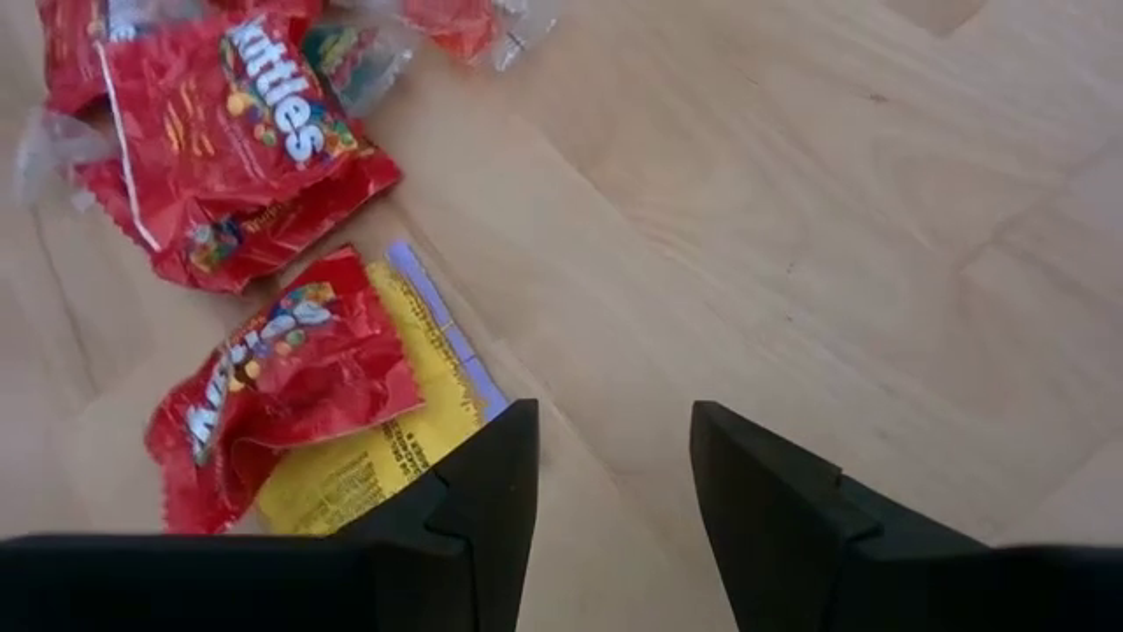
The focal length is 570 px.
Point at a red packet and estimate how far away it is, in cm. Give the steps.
Position in the image: (306, 378)
Endpoints: (160, 465), (389, 319)
Apparent size = √((389 - 160)² + (465 - 319)²) = 272 px
Actual size ≈ 7.1 cm
Distance from the camera = focal length · actual size / apparent size = 570 · 7.1 / 272 = 14.9 cm
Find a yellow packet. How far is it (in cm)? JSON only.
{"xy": [334, 480], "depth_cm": 14.3}
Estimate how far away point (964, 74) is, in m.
0.143
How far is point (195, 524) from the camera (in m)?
0.134
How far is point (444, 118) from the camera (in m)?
0.183
